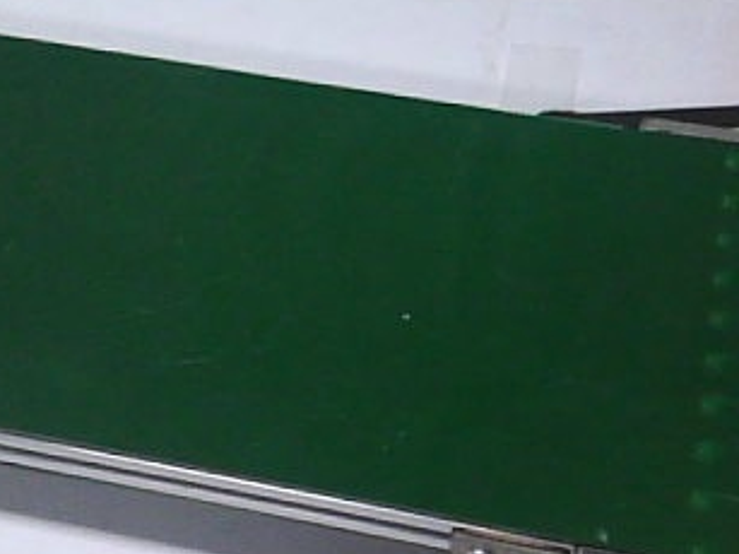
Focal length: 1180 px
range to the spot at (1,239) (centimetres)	38
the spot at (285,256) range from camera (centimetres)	37
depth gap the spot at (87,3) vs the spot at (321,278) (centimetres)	17
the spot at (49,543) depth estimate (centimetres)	40
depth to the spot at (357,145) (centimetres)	40
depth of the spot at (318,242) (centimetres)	38
